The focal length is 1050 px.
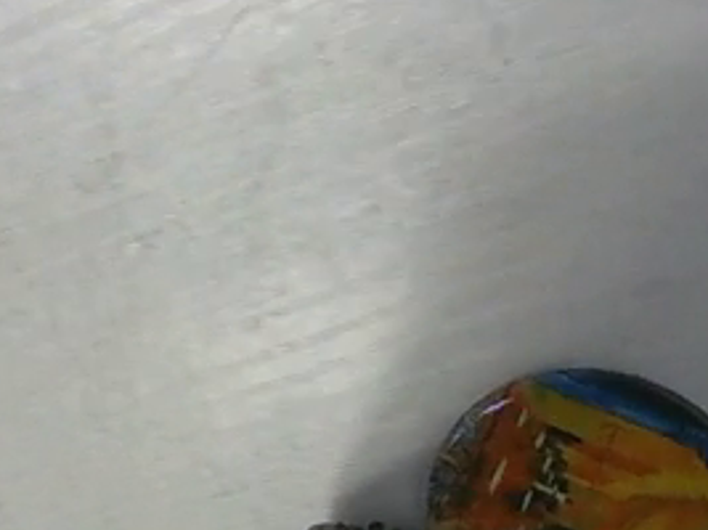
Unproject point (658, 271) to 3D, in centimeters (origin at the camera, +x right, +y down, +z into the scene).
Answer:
(3.6, 0.1, 12.4)

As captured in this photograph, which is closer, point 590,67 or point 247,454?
point 590,67

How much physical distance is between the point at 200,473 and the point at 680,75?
0.09 meters

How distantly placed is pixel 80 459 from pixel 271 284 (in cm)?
4.5

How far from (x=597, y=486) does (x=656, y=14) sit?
0.177ft

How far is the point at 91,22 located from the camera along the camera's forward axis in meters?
0.13

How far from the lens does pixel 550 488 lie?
0.12 metres

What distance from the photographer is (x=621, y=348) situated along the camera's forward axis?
12.8 centimetres

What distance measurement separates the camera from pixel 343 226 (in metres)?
0.13

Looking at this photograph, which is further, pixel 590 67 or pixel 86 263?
pixel 86 263

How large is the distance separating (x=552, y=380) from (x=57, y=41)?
0.07 m

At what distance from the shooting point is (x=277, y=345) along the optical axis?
0.460 feet

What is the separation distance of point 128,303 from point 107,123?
2.5 centimetres

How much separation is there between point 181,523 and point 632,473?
7.0cm

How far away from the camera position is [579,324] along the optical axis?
0.422ft

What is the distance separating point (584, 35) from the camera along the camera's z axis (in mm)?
116

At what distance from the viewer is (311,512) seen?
0.491 ft

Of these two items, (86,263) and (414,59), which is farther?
(86,263)

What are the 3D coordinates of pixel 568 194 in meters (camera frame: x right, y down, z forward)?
(0.025, -0.008, 0.123)

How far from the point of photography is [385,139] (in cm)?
12.6

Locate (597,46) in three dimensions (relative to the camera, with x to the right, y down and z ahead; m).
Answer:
(0.027, -0.024, 0.116)
